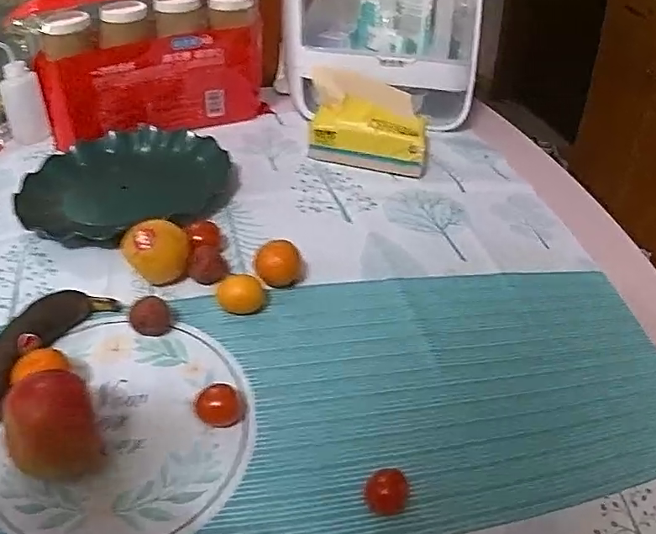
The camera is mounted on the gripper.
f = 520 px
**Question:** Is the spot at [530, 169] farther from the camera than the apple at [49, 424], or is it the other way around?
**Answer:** spot at [530, 169]

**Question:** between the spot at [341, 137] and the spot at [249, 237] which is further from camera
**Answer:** spot at [341, 137]

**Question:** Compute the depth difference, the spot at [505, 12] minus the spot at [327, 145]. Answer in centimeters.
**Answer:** 214.6

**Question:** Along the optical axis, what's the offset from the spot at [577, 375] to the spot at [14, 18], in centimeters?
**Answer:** 9.2

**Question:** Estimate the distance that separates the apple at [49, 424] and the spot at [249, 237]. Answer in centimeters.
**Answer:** 27.6

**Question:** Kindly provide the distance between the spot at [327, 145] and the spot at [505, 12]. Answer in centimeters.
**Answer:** 282.9

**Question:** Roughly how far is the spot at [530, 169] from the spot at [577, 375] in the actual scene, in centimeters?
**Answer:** 37.2

